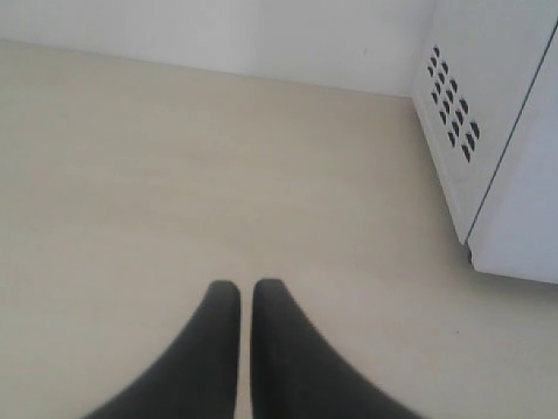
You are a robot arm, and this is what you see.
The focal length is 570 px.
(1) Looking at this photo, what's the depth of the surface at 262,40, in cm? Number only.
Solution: 66.3
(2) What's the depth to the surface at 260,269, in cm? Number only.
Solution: 41.9
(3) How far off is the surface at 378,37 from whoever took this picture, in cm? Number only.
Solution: 65.1
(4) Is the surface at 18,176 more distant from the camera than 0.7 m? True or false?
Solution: False
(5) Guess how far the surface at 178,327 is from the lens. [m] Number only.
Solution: 0.365
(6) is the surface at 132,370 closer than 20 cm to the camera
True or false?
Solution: False
